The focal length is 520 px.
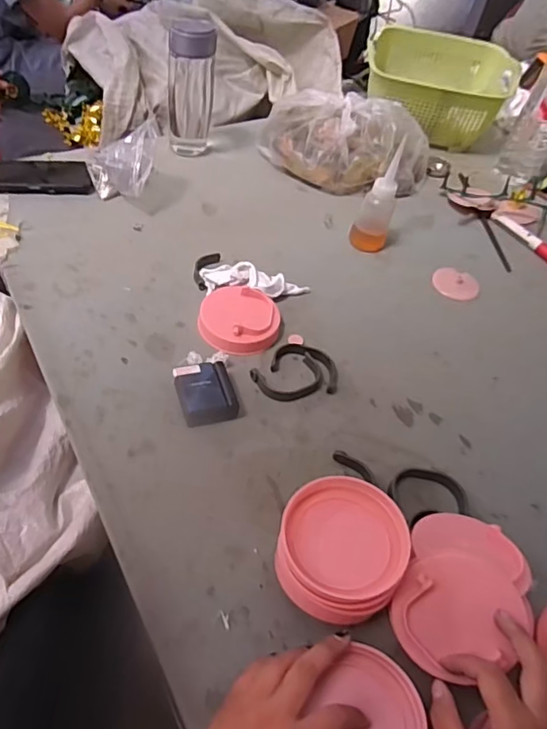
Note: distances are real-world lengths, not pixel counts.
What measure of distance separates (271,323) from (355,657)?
35.6 cm

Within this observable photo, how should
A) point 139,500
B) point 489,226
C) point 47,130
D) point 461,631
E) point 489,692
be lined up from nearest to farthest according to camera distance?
point 489,692 < point 461,631 < point 139,500 < point 489,226 < point 47,130

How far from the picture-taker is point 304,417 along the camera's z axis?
0.566 m

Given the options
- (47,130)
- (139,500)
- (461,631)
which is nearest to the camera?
(461,631)

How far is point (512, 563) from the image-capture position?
444 millimetres

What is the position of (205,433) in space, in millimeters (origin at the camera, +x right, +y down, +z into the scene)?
(-71, 73, 521)

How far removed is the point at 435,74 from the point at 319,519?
3.275 feet

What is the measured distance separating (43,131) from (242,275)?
0.878m

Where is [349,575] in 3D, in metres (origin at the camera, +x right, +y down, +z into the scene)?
(0.057, 0.167, 0.407)

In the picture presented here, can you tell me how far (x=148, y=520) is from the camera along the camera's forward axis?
0.454 meters

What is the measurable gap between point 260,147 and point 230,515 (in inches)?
25.38

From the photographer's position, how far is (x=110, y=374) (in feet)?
1.829

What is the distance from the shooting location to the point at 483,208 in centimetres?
87.6

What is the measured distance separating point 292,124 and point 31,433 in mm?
606

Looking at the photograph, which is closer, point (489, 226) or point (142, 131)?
point (142, 131)

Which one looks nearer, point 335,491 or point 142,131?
point 335,491

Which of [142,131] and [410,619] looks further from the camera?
[142,131]

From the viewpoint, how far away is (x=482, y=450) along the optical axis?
0.577 m

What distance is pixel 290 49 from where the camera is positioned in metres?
1.296

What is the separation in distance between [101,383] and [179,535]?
193mm

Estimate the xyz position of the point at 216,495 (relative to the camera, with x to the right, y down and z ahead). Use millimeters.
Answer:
(-56, 126, 482)

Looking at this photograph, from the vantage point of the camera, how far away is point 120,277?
66.6 centimetres

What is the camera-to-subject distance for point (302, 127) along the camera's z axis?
84.8 cm
